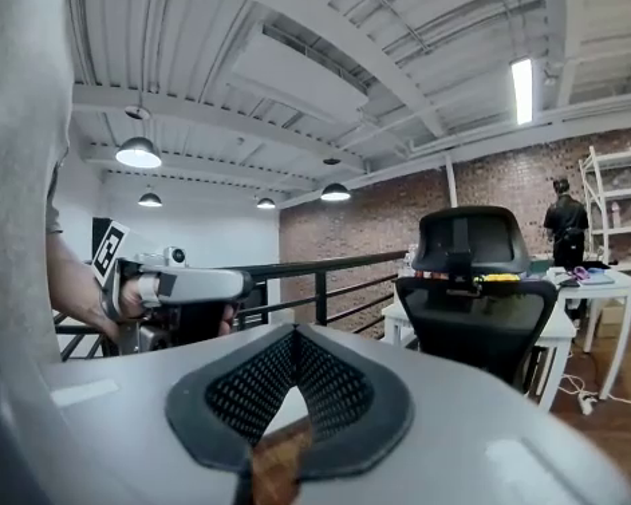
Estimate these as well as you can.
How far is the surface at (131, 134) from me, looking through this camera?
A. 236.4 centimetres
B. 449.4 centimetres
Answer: A
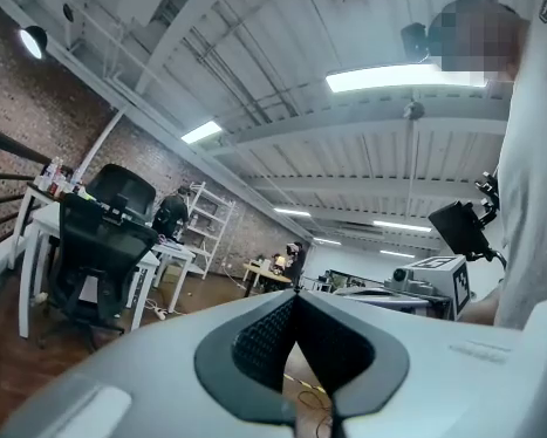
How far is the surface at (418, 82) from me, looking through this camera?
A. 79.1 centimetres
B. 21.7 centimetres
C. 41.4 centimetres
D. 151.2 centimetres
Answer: A
